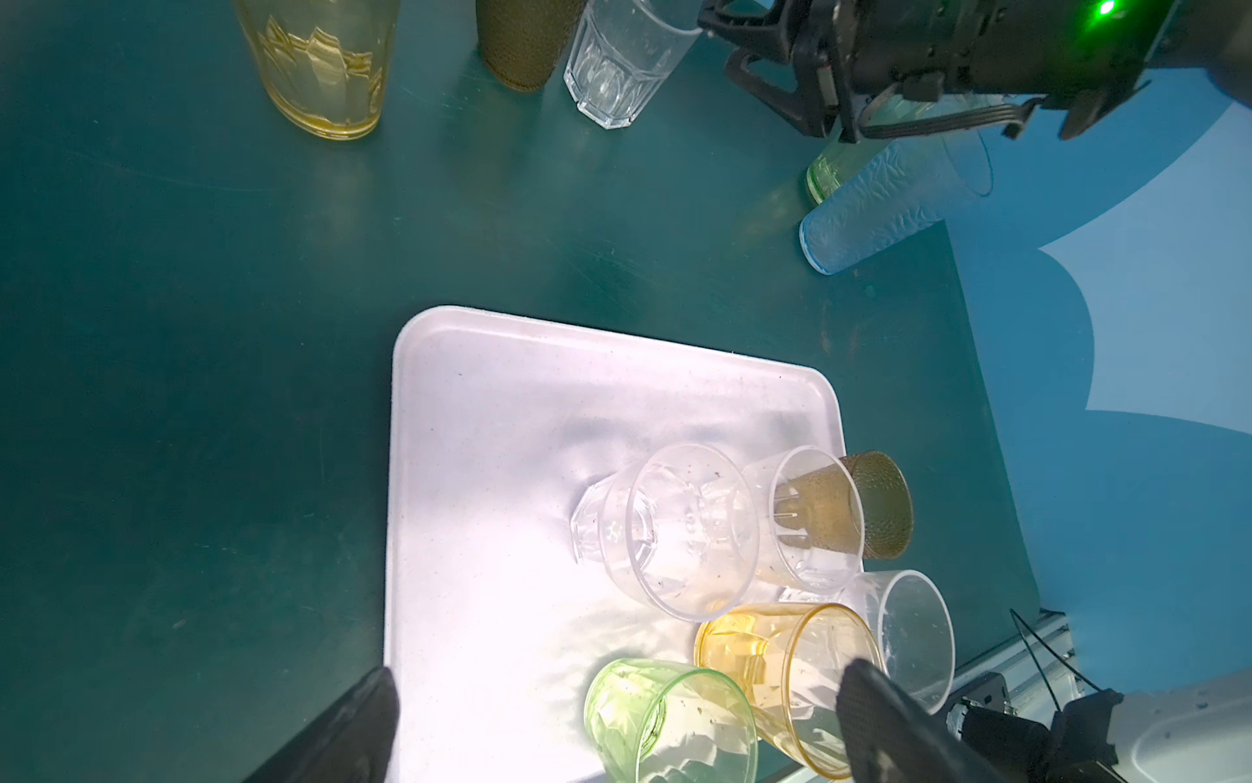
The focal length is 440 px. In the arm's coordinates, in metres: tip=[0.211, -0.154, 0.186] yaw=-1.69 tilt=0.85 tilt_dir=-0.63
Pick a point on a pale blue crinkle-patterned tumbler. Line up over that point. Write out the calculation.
Pale blue crinkle-patterned tumbler: at (887, 203)
Going straight down, the gripper lands at: (463, 603)
Gap right in the image ≈ 0.316 m
Gap up in the image ≈ 0.296 m
Image right, in the arm's axes = (cos(yaw), sin(yaw)) = (cos(-1.69), sin(-1.69)) = (-0.119, -0.993)
Image up, in the arm's axes = (-sin(yaw), cos(yaw)) = (0.993, -0.119)
Move = gap right · image right + gap up · image up = 0.316 · (-0.119, -0.993) + 0.296 · (0.993, -0.119) = (0.256, -0.349) m
New position = tip + move = (0.211, -0.154) + (0.256, -0.349) = (0.467, -0.503) m
Length of the move = √(0.256² + (-0.349)²) = 0.433 m
Lined up before moving (within 0.02 m)? 0.433 ≥ 0.02, so no
